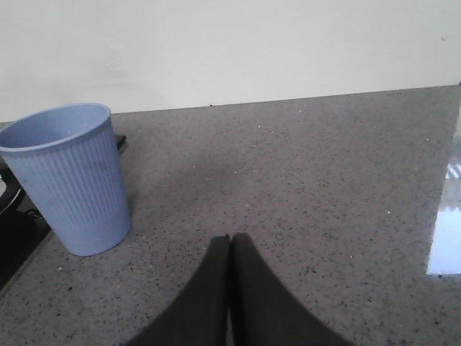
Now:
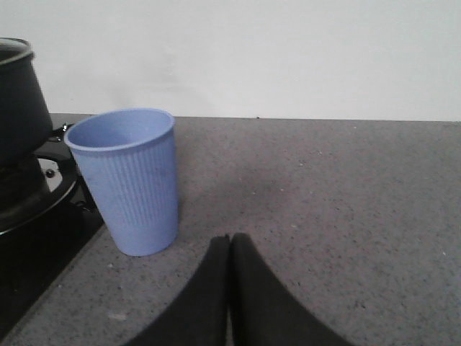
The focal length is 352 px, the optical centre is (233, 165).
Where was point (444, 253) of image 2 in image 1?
[388, 212]
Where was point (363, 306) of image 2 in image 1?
[313, 271]
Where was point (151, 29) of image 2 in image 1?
[89, 25]
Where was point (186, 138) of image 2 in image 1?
[138, 133]
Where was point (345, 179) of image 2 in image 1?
[296, 155]
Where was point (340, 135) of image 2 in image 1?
[290, 113]
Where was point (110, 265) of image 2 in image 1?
[60, 268]
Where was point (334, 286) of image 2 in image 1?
[286, 257]
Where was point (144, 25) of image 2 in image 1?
[81, 22]
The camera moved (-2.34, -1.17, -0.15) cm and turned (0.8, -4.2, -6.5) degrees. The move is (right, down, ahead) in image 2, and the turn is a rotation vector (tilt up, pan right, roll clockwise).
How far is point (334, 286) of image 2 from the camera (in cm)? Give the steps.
Match in image 1: (286, 257)
Lens distortion: small
Corrected for the turn = (286, 257) rotated by (-0.8, 4.2, 6.5) degrees = (302, 270)
Disparity in x = 302 - 334 = -32 px
Pixels from centre = 302 - 233 = 69 px
Depth = (focal length × move right - pixels from centre × move ahead) / disparity = (352 × (-2.34) - 69 × (-0.15)) / (-32) = (-823.68 - (-10.35)) / (-32) = -813.33 / (-32) = 25.4 cm
